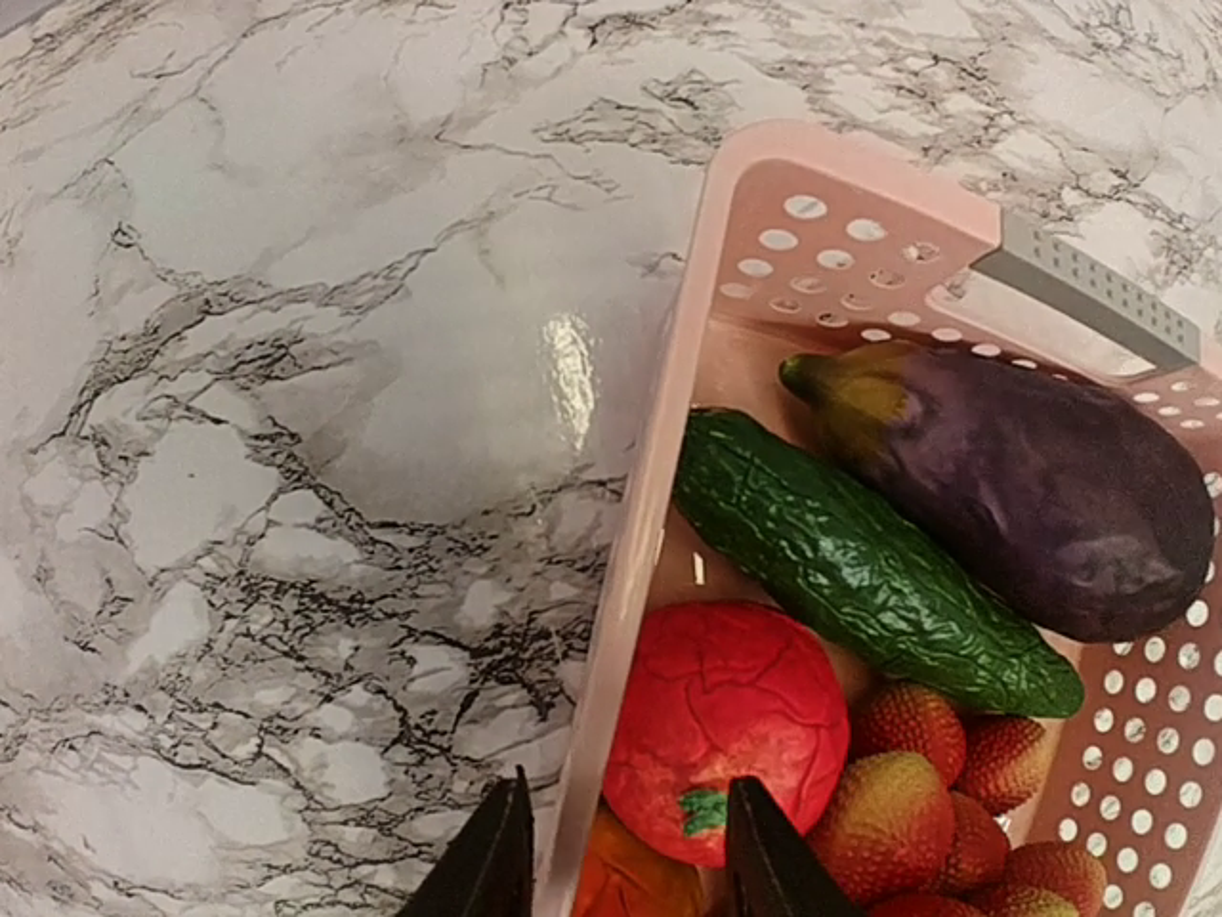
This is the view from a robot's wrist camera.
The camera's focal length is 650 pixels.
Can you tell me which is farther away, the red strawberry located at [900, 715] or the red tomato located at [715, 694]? red strawberry
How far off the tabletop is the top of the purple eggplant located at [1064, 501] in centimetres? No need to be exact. 8
